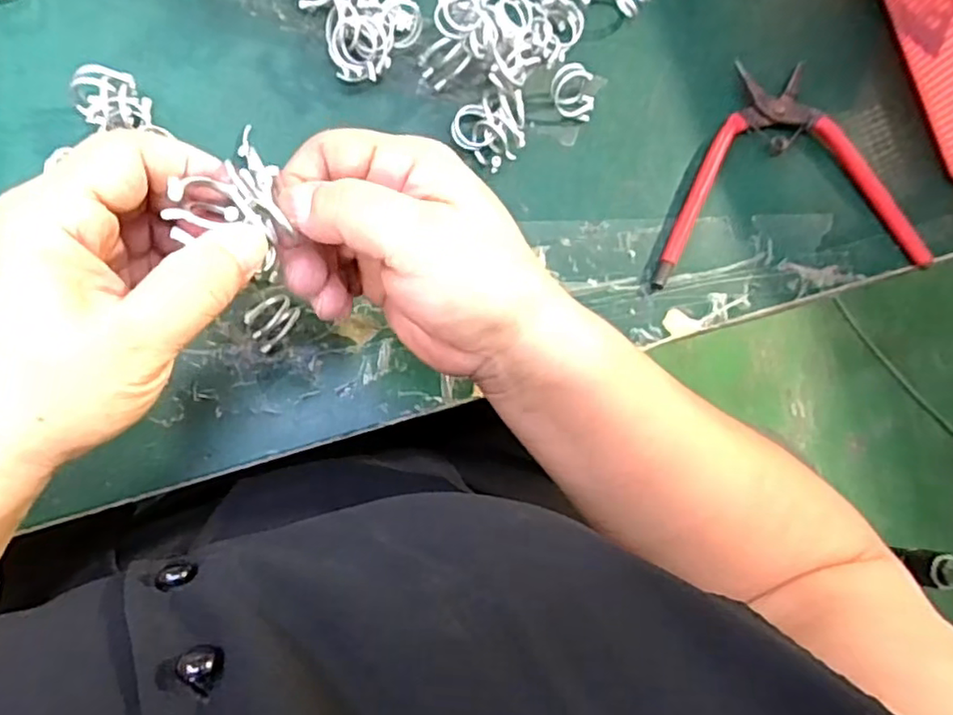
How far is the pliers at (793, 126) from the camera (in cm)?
34.4
